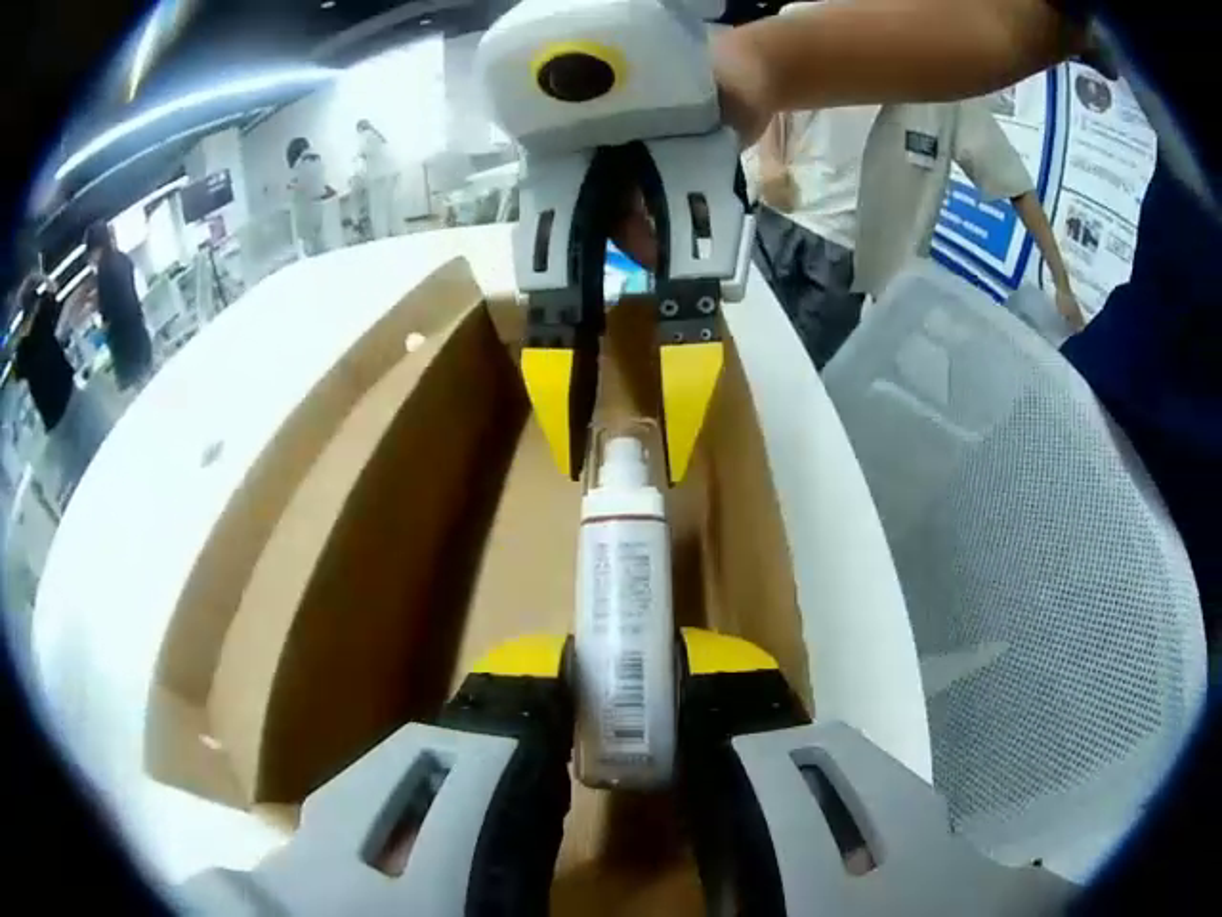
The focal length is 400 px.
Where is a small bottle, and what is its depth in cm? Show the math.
Position in the image: (625, 616)
Edges: (577, 611), (671, 611)
Span in pixels = 671 - 577 = 94 px
Actual span ≈ 2.6 cm
Depth = focal length × actual span / span in pixels = 400 × 2.6 / 94 = 11.1 cm
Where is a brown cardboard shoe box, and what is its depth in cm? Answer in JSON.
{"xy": [396, 535], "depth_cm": 15.2}
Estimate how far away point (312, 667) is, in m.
0.089
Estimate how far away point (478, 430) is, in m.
0.237
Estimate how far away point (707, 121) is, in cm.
10.0
